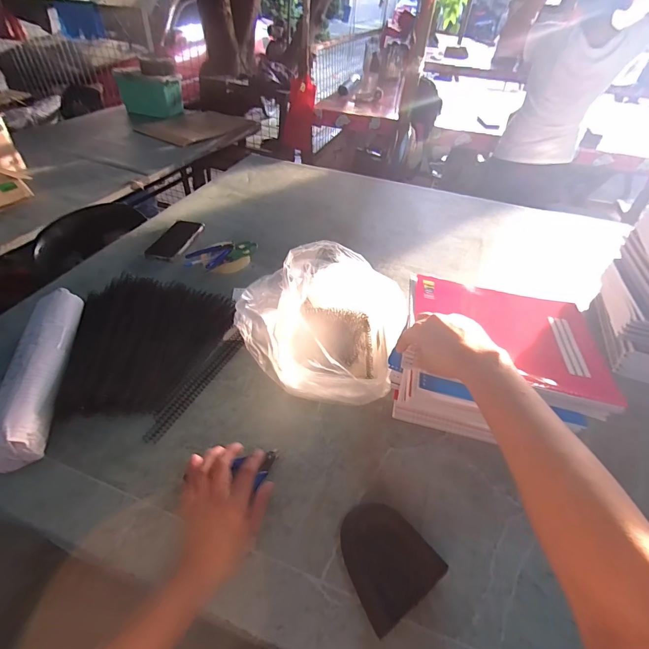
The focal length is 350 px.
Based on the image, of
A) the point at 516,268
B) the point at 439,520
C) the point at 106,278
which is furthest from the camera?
the point at 516,268

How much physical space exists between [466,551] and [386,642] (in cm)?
13.1

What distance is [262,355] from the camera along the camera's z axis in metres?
0.559

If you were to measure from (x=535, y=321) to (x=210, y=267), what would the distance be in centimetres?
63.6

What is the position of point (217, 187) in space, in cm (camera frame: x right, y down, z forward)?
(-34.8, -44.6, 113.5)

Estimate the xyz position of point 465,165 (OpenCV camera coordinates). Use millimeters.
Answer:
(961, -1089, 2375)

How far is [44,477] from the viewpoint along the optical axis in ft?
1.539

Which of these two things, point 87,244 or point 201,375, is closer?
point 201,375

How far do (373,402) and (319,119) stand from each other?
6.563 ft

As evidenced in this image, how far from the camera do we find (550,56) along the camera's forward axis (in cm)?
140.9

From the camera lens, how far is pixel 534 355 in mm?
470

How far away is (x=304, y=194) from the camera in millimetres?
1083

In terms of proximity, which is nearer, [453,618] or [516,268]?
[453,618]

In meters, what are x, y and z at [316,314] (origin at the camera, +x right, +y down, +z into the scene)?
(-0.016, -0.018, 0.667)

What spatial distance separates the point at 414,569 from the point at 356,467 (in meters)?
0.137

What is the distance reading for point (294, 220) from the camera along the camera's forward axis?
36.41 inches

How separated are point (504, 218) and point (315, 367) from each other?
86.6 cm

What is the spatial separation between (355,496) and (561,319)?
1.272ft

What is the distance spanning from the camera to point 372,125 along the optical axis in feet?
6.285

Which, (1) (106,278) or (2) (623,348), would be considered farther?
(1) (106,278)

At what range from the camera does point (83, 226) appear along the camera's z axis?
3.827 ft

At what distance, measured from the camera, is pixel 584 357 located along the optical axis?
0.458 m

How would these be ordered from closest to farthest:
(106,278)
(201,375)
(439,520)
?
1. (439,520)
2. (201,375)
3. (106,278)
